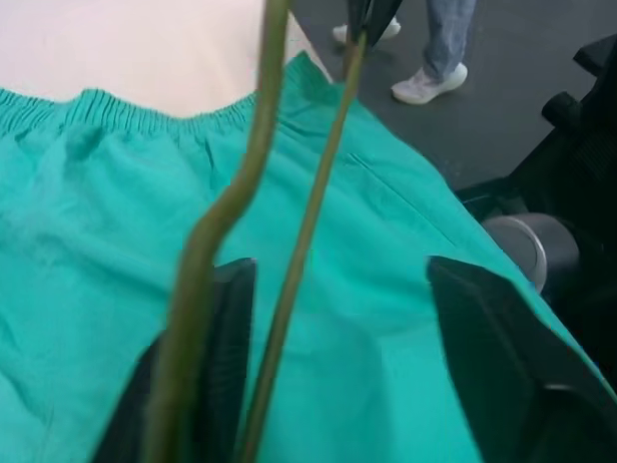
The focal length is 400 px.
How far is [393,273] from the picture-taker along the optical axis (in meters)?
0.18

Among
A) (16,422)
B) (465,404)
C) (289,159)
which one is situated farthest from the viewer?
(289,159)

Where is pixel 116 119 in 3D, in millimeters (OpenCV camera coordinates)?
(-104, -61, 214)

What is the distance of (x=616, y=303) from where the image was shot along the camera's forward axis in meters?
0.29

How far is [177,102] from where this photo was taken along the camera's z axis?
0.867 ft

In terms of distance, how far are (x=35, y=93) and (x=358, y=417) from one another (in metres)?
0.29

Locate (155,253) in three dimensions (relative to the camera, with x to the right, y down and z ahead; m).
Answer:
(-0.065, 0.009, 0.168)

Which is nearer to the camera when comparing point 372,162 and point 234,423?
point 234,423

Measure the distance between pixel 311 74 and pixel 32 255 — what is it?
0.572 ft

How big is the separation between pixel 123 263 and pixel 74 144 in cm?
7.6

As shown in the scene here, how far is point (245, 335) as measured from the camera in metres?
0.09

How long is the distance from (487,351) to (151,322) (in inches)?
5.03

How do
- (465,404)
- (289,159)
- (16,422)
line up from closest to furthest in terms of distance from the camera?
(465,404), (16,422), (289,159)

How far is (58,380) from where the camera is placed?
144 millimetres

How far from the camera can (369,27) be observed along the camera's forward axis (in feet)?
0.55

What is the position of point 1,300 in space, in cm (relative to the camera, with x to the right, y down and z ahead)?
(-12.5, 2.8, 15.9)

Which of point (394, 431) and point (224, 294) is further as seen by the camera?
point (394, 431)

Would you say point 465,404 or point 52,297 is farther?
point 52,297

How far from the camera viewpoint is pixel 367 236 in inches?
7.19

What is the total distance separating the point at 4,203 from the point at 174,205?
7.9cm

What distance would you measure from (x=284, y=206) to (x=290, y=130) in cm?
5.8

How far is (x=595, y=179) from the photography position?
1.530 ft

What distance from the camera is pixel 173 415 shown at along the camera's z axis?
65 millimetres
